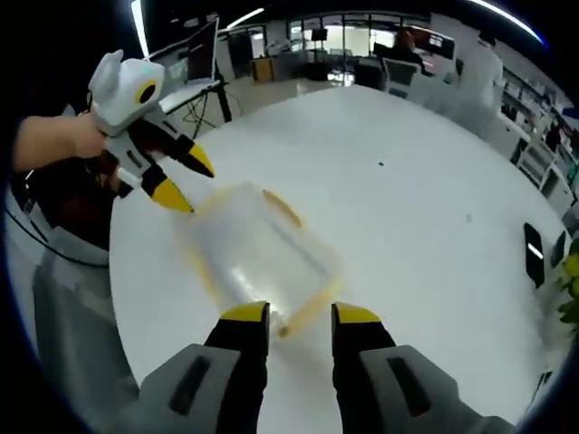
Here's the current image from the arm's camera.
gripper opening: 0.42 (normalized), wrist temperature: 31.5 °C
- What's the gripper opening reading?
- The gripper opening reads 0.42 (normalized).
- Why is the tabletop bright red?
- It isn't; it's white.
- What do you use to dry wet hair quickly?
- A hair dryer
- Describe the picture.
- A fisheye view shows a gripper with yellow-tipped fingers over a white table, with a blurry pale rectangular object with yellowish edges on it, a hand holding another yellow-tipped gripper on the left, and an office-like room behind.
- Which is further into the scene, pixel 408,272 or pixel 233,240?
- Pixel 233,240 is the more distant one.
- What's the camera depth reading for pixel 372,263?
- The camera is 23 centimetres from pixel 372,263.
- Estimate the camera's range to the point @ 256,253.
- 25 centimetres from the camera.
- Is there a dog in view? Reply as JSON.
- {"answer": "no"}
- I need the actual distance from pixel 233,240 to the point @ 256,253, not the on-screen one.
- I get 4 centimetres.
